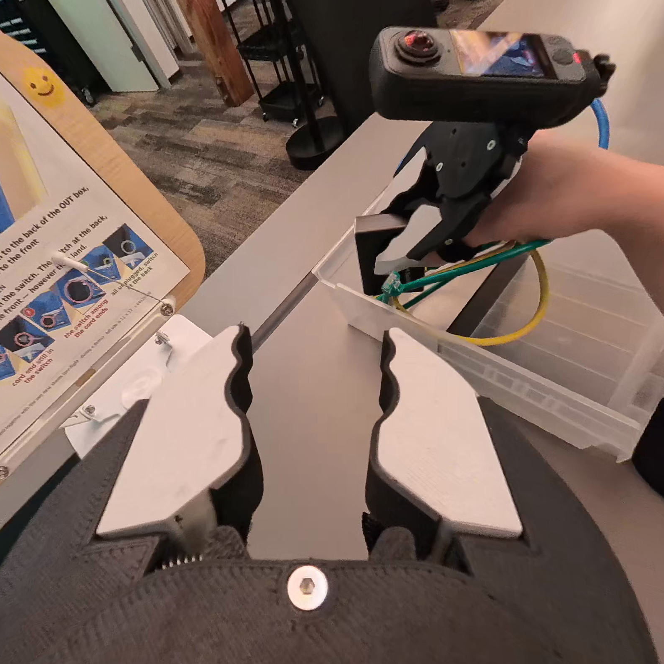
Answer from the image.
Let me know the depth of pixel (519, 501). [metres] 0.065 m
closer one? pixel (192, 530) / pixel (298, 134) pixel (192, 530)
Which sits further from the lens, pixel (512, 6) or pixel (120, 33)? pixel (120, 33)
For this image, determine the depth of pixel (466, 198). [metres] 0.238 m
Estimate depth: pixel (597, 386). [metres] 0.319 m
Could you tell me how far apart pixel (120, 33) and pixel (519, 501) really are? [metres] 4.501 m
